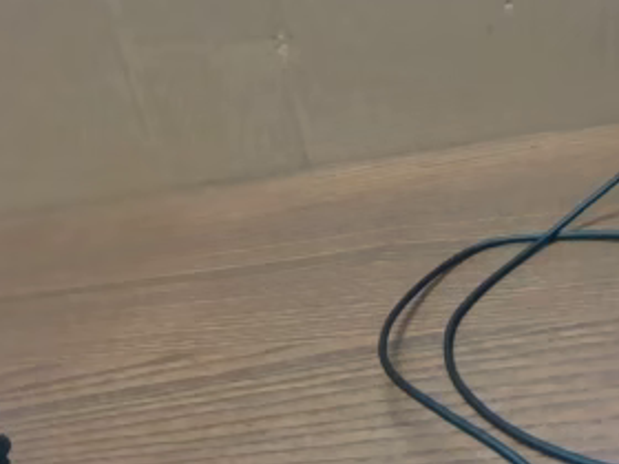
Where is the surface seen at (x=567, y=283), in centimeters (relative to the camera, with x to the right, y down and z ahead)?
(15.2, 3.0, 42.1)

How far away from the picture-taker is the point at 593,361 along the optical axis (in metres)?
0.363

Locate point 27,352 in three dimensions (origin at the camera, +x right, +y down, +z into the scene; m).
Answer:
(-0.193, 0.082, 0.503)

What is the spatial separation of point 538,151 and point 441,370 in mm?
264

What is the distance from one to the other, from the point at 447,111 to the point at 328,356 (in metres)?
0.278

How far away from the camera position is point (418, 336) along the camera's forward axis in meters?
0.412

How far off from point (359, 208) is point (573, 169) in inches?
6.55

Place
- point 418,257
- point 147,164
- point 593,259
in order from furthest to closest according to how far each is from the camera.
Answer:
1. point 147,164
2. point 418,257
3. point 593,259

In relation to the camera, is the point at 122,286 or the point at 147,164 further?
the point at 147,164

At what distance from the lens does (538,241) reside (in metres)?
0.456

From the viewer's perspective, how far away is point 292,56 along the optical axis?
1.994ft

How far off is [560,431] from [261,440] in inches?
5.76

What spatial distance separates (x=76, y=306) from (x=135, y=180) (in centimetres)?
18.9

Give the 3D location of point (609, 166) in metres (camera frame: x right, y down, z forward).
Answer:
(0.224, -0.049, 0.526)

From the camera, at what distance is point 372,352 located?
1.351 feet

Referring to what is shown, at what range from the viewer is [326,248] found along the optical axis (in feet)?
1.726

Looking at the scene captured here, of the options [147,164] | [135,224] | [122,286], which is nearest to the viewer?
[122,286]

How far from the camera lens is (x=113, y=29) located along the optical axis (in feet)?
2.057

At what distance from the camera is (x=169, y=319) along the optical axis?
1.623ft

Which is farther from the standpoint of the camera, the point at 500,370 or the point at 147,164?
the point at 147,164

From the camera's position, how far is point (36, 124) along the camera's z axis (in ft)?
2.265

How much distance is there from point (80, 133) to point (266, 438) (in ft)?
1.371
